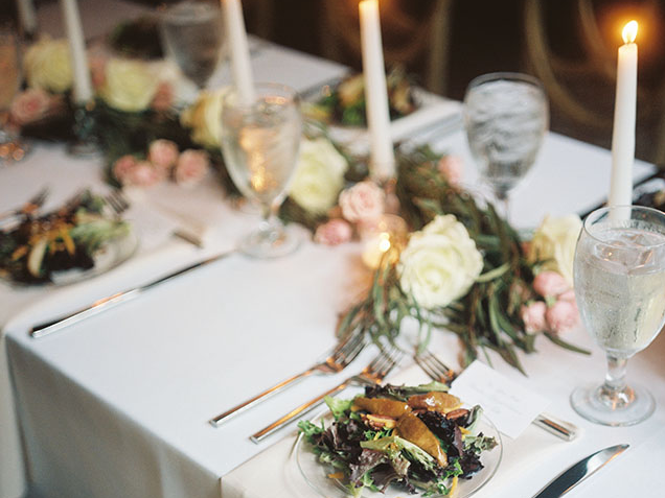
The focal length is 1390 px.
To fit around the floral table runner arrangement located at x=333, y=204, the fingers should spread 28cm.
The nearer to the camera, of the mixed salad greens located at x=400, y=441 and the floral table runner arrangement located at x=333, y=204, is the mixed salad greens.
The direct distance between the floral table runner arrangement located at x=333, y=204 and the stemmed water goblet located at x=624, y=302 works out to 57cm.
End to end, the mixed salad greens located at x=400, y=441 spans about 16cm.
